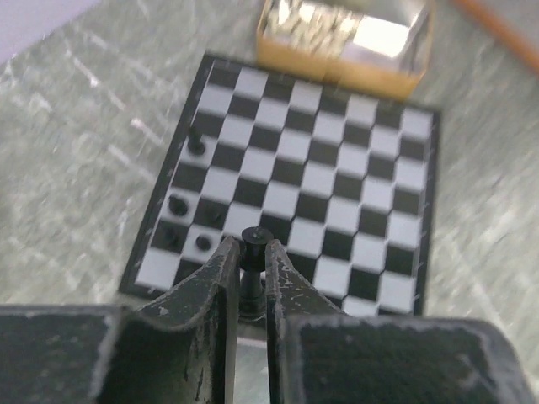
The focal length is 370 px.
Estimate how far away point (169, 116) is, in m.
0.407
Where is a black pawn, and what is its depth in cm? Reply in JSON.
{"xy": [178, 205], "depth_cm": 35.2}
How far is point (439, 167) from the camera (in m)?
0.412
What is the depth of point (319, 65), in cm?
40.3
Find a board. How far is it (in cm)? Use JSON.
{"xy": [314, 168], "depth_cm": 38.2}
